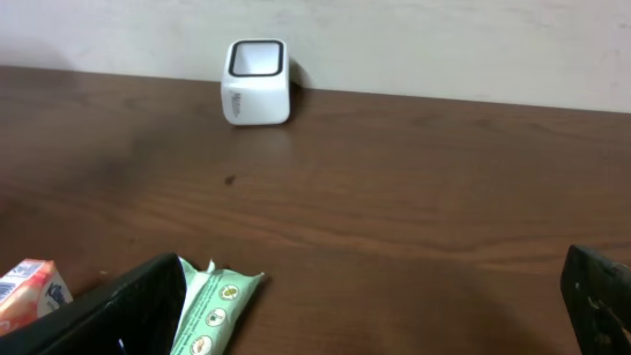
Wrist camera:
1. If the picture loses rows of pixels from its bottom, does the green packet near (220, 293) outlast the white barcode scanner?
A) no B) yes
A) no
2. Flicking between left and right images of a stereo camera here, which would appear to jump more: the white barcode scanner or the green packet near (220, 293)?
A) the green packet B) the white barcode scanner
A) the green packet
